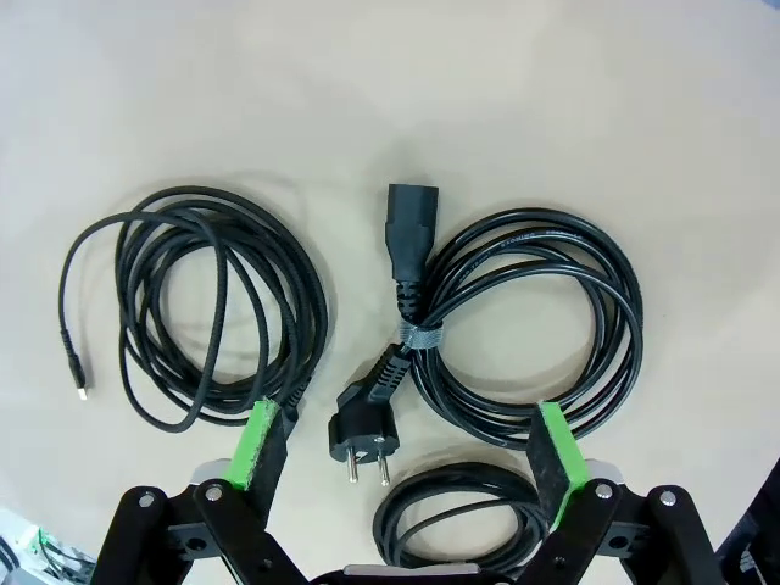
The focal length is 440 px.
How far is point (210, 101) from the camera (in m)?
0.20
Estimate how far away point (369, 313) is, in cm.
23.1
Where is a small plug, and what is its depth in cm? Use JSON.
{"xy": [412, 204], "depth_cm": 19.5}
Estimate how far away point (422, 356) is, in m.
0.22
